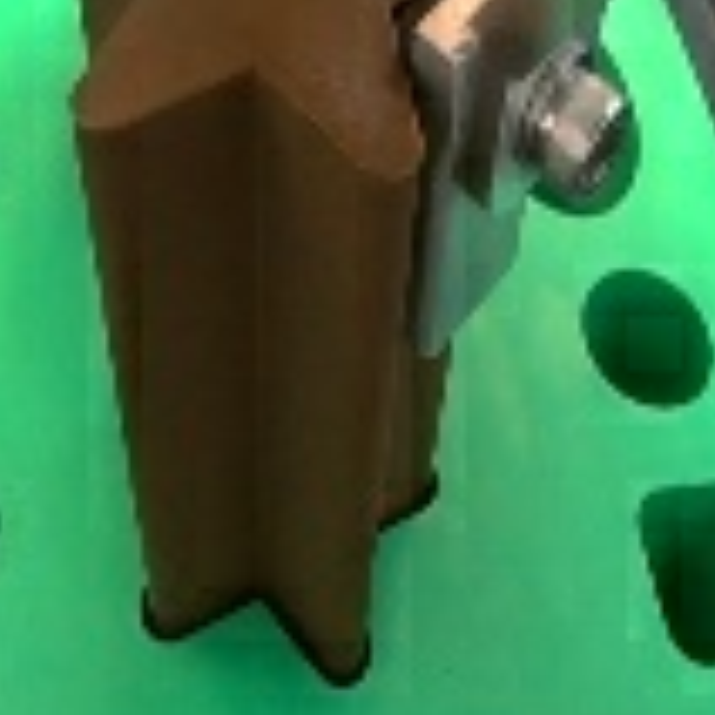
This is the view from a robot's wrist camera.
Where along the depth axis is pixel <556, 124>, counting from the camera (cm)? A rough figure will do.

12 cm.

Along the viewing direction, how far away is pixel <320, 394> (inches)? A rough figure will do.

5 in.

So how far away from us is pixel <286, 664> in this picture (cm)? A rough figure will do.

17 cm.

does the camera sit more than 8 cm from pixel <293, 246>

Yes.

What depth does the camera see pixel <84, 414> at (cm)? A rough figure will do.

19 cm.

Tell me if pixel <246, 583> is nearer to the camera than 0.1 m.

No.

